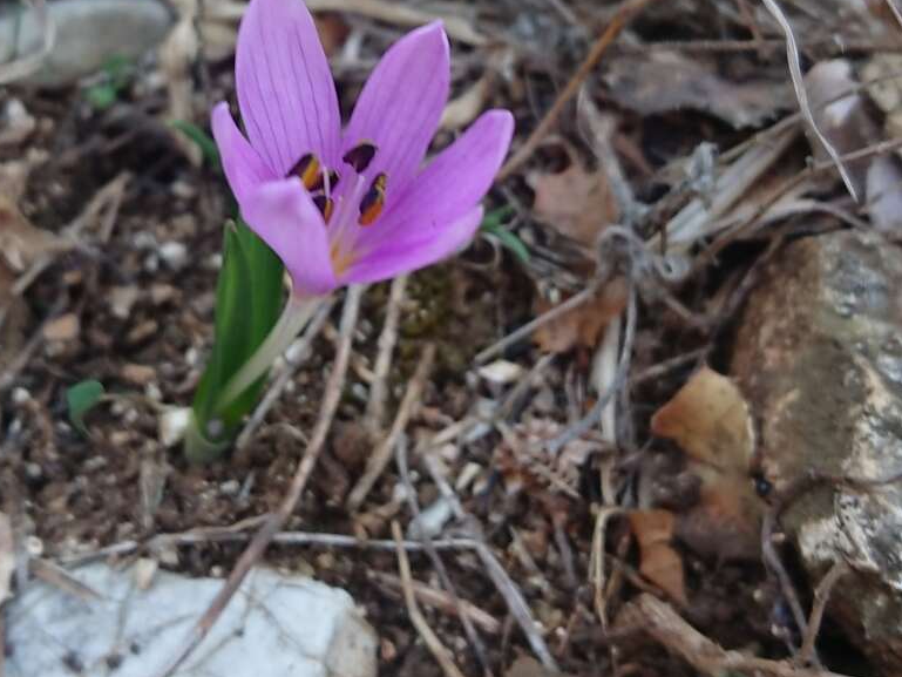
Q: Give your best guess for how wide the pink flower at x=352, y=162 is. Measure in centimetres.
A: 4
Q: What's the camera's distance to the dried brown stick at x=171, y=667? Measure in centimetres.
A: 29
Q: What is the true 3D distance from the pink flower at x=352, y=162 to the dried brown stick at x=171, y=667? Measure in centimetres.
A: 8
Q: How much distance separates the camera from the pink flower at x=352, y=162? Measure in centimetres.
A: 29
